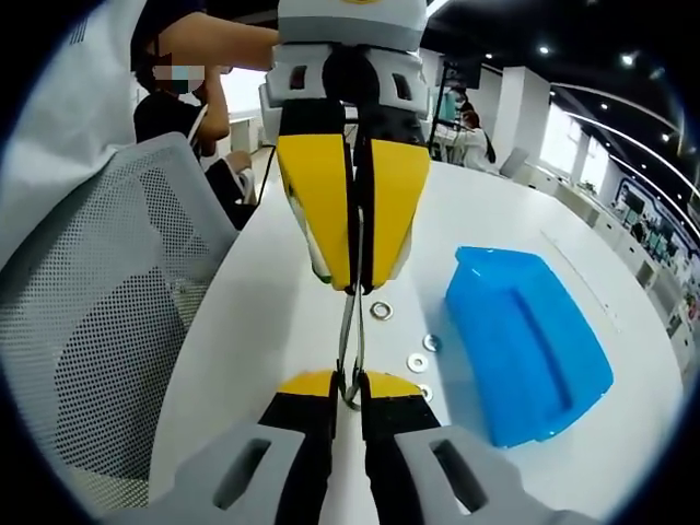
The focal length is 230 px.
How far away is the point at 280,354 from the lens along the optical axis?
0.153 metres

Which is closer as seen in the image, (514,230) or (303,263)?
(303,263)

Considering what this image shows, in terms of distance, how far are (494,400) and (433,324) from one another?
87 millimetres

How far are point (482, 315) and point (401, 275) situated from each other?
0.102m

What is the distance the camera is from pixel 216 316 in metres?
0.170

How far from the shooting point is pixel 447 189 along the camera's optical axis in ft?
1.583

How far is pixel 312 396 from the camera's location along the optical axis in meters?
0.078

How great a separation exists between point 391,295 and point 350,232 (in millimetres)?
152

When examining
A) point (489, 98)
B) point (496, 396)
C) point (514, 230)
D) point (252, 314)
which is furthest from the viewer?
point (489, 98)

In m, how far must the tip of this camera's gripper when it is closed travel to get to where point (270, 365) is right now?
0.065

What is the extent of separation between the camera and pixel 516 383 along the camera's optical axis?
0.099m

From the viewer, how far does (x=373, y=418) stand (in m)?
0.066

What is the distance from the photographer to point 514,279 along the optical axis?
0.208 meters

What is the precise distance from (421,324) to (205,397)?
179 mm

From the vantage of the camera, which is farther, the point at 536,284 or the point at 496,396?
the point at 536,284

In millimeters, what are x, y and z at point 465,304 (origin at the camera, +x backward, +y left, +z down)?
(-173, -92, 31)

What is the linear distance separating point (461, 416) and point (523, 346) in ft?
0.327

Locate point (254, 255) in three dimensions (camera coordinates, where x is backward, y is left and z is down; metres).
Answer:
(-0.237, 0.108, -0.013)

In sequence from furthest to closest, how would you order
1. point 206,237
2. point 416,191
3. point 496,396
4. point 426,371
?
point 206,237
point 426,371
point 496,396
point 416,191

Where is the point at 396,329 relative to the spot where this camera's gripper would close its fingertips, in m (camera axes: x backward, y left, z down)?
(-0.056, -0.031, -0.011)

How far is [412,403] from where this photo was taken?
0.075 metres

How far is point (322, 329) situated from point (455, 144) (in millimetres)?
2420

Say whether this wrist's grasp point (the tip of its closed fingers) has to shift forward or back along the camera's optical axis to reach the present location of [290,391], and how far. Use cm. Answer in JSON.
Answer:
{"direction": "back", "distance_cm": 4.4}

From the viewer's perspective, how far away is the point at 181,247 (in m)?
0.202

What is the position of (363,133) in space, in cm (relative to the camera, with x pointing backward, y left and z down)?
(-7.6, -0.4, -5.0)

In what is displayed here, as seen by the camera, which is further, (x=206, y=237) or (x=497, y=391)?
(x=206, y=237)

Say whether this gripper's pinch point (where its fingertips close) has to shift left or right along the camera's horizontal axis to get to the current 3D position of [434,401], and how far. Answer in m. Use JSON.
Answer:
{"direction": "right", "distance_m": 0.052}
